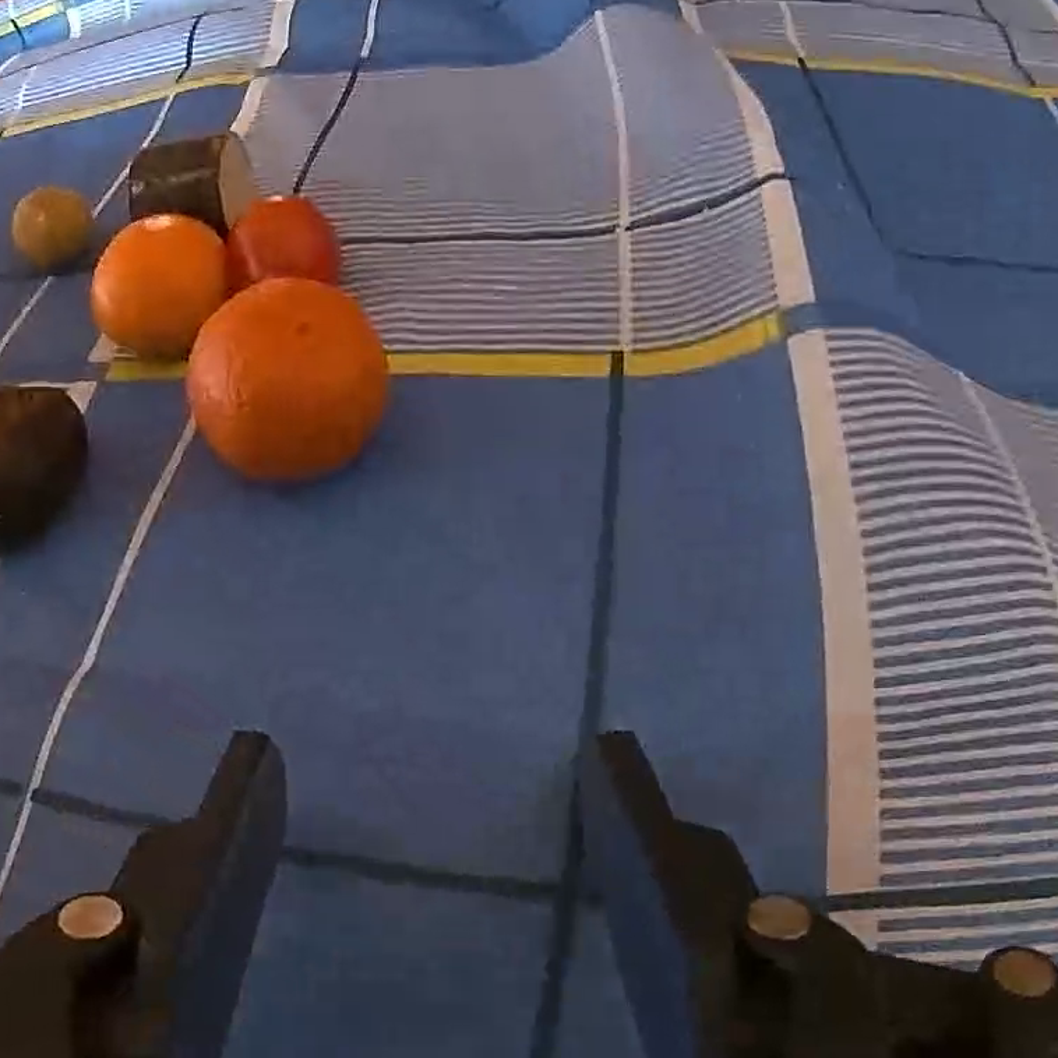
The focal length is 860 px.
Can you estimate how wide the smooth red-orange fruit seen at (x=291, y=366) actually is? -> About 3.8 cm.
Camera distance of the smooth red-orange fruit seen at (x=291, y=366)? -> 15.2 cm or so.
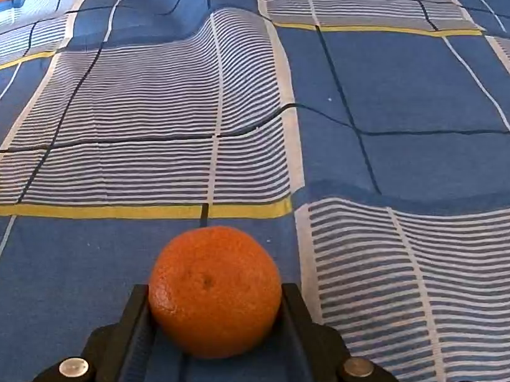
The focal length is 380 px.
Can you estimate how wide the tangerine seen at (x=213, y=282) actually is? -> About 3.6 cm.
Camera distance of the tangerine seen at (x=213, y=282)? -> 9.8 cm or so.
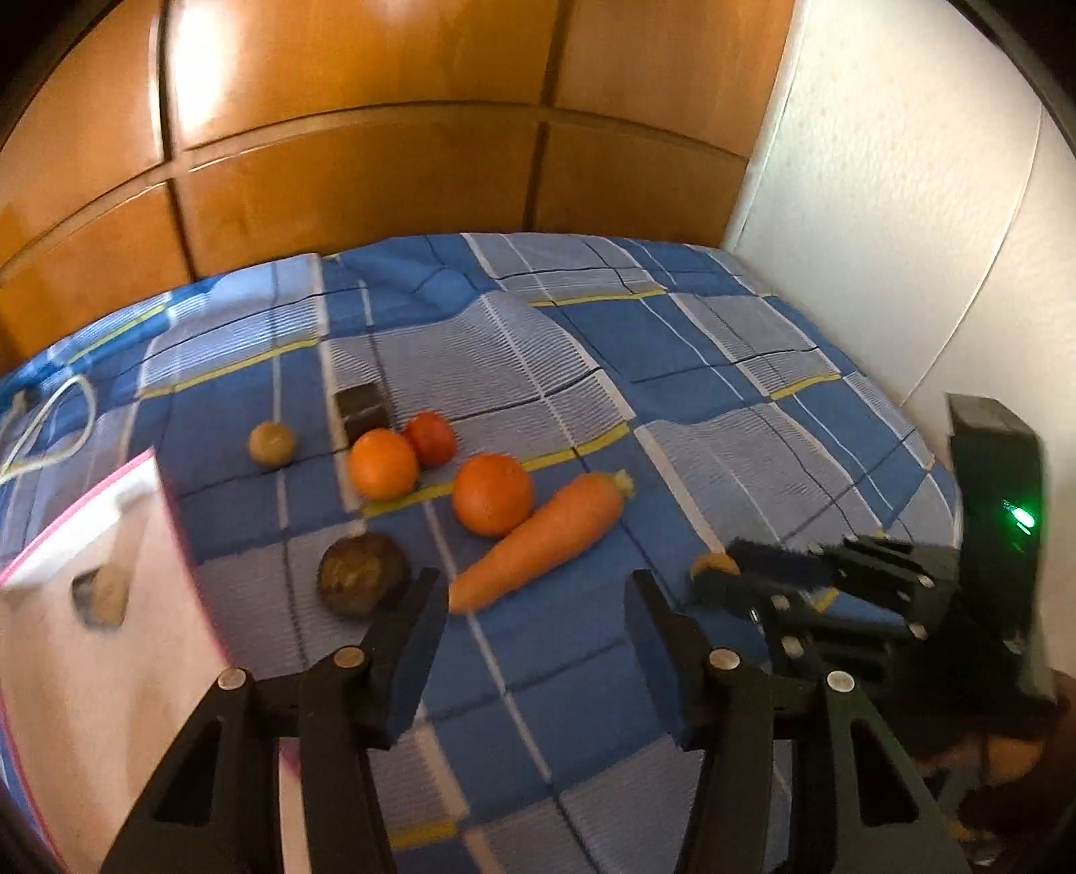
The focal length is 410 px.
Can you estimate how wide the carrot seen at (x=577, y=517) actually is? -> About 2.5 cm.
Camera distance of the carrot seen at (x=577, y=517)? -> 18.8 cm or so.
